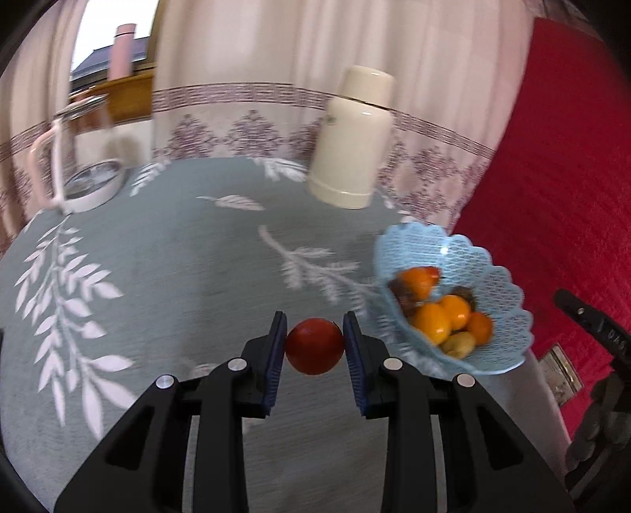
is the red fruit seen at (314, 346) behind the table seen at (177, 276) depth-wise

no

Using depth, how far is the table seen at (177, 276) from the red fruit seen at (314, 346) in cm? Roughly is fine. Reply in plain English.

The actual distance between the table seen at (177, 276) and the red fruit seen at (314, 346) is close to 19 cm.

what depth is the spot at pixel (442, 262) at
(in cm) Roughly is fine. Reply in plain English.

The range from the camera to the spot at pixel (442, 262) is 31 cm.

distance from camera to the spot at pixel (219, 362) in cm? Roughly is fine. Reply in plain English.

The camera is separated from the spot at pixel (219, 362) by 17 cm.

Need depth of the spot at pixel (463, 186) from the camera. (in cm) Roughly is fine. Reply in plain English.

The spot at pixel (463, 186) appears at a camera distance of 83 cm.

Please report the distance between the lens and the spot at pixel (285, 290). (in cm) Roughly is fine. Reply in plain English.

The z-distance from the camera to the spot at pixel (285, 290) is 24 cm.

